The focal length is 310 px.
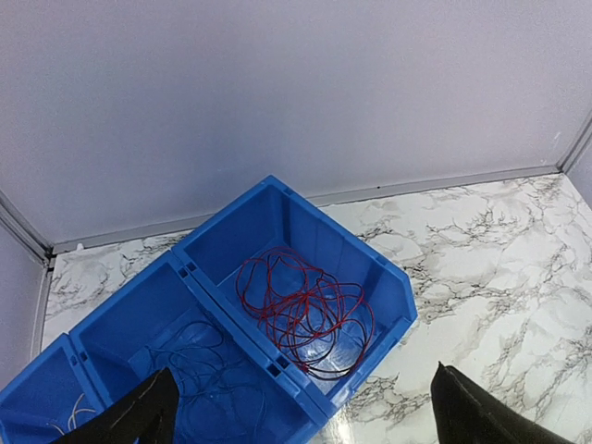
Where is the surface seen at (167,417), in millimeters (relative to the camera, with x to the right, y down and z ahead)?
(-44, 63, 84)

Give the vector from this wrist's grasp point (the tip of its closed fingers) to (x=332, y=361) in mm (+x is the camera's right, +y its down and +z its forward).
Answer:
(36, 107, 261)

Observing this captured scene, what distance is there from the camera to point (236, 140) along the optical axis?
1.299 ft

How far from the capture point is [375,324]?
379 mm

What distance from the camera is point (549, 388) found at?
1.003 ft

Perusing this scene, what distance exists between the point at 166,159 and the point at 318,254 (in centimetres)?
24.3

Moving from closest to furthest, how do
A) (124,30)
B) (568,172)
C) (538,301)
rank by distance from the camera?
(124,30)
(538,301)
(568,172)

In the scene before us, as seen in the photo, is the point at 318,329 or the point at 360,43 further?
the point at 318,329

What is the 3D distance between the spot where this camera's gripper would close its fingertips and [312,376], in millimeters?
278

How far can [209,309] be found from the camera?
0.280m

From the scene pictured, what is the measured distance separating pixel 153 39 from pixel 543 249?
0.660 m

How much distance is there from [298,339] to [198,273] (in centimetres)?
15.2

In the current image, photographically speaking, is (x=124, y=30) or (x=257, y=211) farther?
(x=257, y=211)

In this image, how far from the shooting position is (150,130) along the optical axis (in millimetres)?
351

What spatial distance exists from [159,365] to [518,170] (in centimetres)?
75.2

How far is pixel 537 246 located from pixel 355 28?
46.8 cm

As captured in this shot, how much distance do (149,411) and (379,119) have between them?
1.411 feet

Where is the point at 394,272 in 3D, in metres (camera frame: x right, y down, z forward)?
(0.093, 0.044, 0.302)

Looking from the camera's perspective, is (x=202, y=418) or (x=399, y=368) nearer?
(x=202, y=418)

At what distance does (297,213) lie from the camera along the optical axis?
1.216ft

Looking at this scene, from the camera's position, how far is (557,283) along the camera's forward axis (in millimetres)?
403

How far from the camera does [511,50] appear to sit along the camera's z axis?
13.30 inches

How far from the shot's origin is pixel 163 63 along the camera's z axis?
28.6cm

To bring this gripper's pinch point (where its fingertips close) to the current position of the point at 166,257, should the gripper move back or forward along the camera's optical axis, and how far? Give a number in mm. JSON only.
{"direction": "forward", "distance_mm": 220}

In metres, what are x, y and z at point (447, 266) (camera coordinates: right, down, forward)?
(0.217, 0.057, 0.430)

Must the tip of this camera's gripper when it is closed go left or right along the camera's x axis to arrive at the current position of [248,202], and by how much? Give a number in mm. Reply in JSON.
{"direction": "left", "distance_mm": 64}

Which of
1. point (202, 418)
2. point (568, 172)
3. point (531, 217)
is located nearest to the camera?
point (202, 418)
